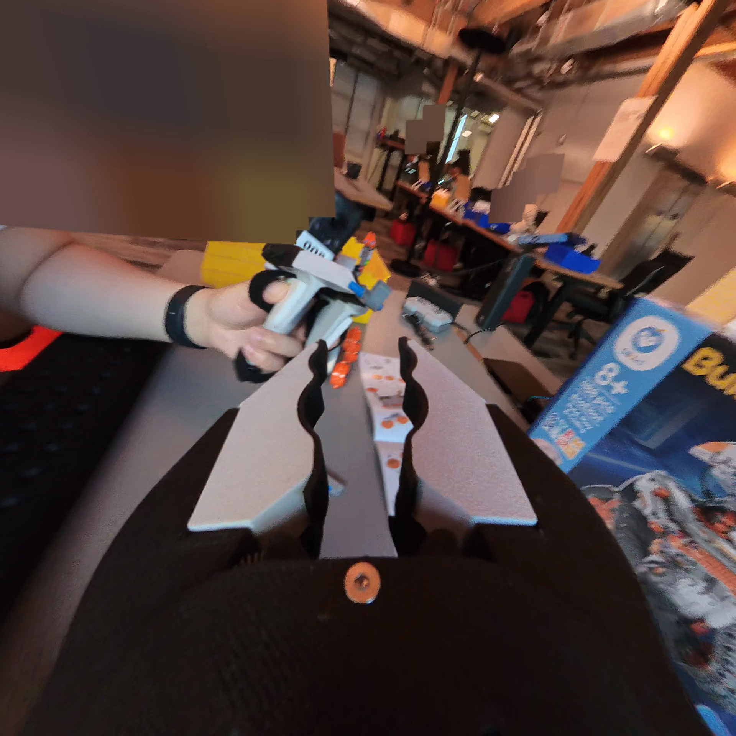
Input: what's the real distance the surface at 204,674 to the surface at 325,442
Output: 29.5 cm
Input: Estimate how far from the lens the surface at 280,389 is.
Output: 10.1 cm
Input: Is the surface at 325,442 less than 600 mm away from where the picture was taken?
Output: yep
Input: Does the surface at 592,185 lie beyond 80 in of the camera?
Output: yep
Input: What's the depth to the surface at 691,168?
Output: 495.0 cm
